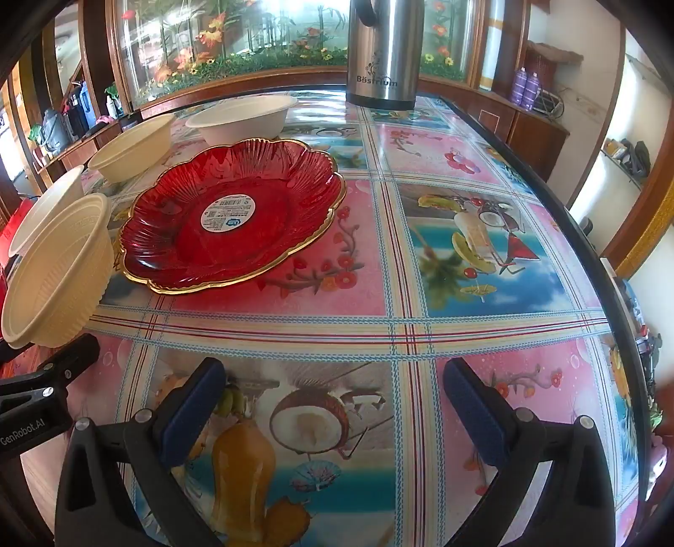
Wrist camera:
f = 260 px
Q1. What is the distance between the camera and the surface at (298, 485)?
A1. Looking through the camera, the surface at (298, 485) is about 8.0 centimetres away.

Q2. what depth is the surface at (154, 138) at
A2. The image puts the surface at (154, 138) at a depth of 21.7 centimetres.

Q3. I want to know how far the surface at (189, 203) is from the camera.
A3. The surface at (189, 203) has a depth from the camera of 18.2 centimetres.

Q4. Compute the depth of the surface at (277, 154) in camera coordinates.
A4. Relative to the camera, the surface at (277, 154) sits at a depth of 18.9 centimetres.

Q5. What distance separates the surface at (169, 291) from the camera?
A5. Seen from the camera, the surface at (169, 291) lies at a depth of 10.5 centimetres.

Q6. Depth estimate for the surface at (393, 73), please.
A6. The depth of the surface at (393, 73) is 29.7 centimetres.

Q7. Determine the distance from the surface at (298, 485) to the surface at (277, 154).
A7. Going straight from the surface at (298, 485) to the surface at (277, 154) covers 21.8 centimetres.

